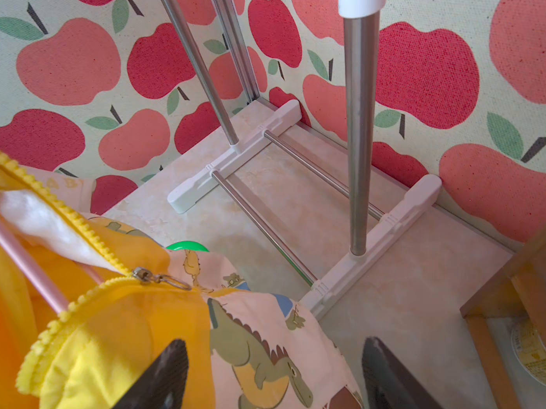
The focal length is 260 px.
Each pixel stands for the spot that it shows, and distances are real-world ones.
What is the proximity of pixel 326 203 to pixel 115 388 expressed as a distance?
465 millimetres

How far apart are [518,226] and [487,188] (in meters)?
0.071

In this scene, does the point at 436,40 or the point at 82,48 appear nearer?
the point at 436,40

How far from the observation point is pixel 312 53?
536 millimetres

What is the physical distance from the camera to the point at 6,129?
53.1cm

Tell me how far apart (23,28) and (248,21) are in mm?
442

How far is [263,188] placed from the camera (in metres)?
0.593

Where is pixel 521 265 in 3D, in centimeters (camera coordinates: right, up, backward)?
(22.0, -5.1, -23.3)

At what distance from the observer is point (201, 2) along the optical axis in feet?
1.959

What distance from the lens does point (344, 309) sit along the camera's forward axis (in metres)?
0.413

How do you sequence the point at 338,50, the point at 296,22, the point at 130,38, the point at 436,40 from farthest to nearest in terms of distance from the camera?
the point at 130,38 > the point at 296,22 > the point at 338,50 > the point at 436,40

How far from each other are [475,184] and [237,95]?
624mm

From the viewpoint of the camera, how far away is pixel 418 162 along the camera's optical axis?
481 mm

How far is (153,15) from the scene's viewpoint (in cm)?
57.5

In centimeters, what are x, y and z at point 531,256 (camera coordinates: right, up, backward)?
(21.7, -4.1, -22.0)

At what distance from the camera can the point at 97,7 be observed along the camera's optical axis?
516mm

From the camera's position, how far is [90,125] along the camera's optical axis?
2.032 ft

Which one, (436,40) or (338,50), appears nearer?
(436,40)

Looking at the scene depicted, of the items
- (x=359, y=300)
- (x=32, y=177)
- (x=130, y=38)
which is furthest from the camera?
(x=130, y=38)

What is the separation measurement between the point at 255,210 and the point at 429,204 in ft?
1.077

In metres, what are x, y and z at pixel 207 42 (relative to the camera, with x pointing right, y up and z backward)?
(-0.163, 0.375, -0.651)

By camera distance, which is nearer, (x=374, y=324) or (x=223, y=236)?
(x=374, y=324)

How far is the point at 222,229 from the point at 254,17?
18.23 inches
